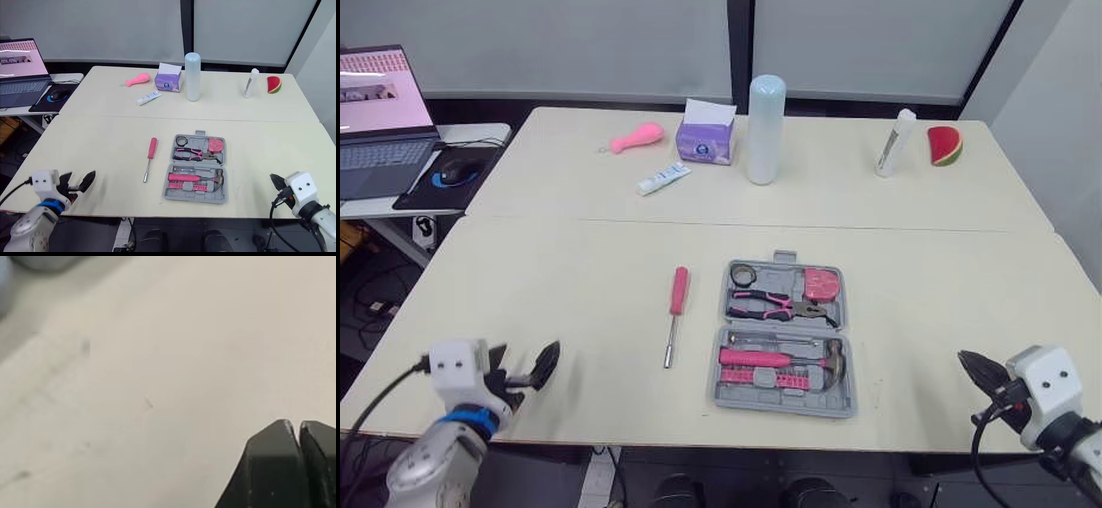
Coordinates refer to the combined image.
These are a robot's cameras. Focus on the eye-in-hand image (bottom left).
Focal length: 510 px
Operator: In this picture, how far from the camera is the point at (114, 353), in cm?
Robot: 20.6 centimetres
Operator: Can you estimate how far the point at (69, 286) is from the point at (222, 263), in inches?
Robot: 2.8 inches
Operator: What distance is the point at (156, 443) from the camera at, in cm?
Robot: 18.7 centimetres
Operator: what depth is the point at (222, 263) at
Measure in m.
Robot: 0.241 metres
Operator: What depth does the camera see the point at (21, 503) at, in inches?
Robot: 6.8 inches
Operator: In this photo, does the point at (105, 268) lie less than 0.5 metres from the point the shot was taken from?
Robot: yes
